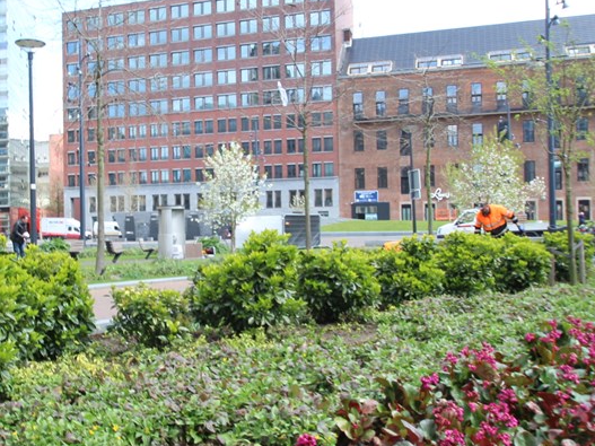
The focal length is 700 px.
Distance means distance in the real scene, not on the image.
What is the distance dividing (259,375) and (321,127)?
66.5m

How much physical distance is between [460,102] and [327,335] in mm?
57695

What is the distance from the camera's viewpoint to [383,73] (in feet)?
207

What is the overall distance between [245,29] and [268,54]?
13.6 metres

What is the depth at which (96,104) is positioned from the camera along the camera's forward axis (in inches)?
720

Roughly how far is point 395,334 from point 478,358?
2.48 metres

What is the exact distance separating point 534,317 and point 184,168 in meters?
70.6

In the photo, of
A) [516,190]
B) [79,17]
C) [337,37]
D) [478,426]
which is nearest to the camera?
[478,426]

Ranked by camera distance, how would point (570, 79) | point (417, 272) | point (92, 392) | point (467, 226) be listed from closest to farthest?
1. point (92, 392)
2. point (417, 272)
3. point (570, 79)
4. point (467, 226)

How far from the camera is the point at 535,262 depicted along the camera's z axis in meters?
12.9

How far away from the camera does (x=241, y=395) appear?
16.5 ft

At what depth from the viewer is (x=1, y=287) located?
5877 millimetres

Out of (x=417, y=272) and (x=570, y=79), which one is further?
(x=570, y=79)

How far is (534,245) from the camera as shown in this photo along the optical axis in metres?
13.3

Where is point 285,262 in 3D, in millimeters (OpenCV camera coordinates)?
(-156, 461, 8288)

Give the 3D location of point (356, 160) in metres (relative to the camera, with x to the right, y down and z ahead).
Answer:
(5.58, -6.05, 68.95)

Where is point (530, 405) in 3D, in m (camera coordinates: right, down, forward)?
(1.44, 1.14, 4.57)

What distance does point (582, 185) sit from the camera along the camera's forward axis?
62.4 m

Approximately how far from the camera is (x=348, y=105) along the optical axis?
57543 mm

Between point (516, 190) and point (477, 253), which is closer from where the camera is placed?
point (477, 253)

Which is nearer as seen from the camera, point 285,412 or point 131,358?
point 285,412

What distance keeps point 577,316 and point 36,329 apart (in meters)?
5.93

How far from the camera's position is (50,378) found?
591cm
